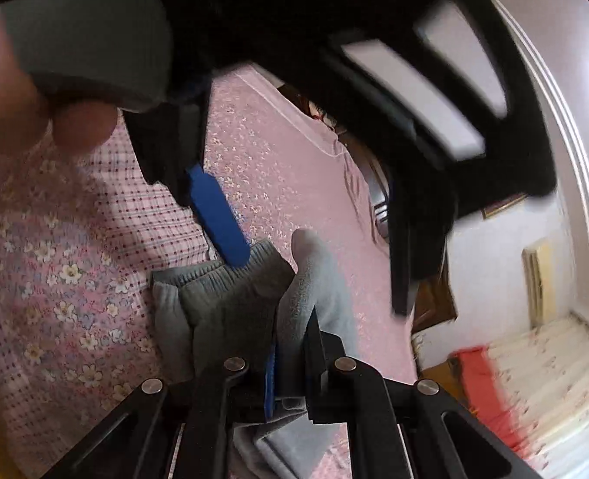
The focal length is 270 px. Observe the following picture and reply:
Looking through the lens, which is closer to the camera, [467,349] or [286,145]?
[286,145]

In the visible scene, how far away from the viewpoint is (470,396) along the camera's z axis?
1.87 metres

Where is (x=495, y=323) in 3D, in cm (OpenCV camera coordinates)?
(225.9, 92.8, 230.5)

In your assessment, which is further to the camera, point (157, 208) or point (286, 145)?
point (286, 145)

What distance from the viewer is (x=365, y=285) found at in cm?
86.9

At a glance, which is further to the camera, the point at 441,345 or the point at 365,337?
the point at 441,345

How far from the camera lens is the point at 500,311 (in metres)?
2.27

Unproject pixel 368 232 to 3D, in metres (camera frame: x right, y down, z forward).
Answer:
(0.512, -0.048, 1.820)

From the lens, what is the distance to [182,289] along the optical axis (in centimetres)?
15.8

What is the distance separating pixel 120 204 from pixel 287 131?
2.419ft

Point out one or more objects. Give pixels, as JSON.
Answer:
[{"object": "pants", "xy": [222, 311]}]

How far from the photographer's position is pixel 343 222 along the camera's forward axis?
1006 millimetres

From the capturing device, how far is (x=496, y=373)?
194.8 cm

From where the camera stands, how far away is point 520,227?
206.7 centimetres

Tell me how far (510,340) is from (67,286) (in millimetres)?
3511

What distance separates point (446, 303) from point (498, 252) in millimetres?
776

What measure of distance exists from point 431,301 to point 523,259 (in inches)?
46.36

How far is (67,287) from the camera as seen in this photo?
0.10 meters
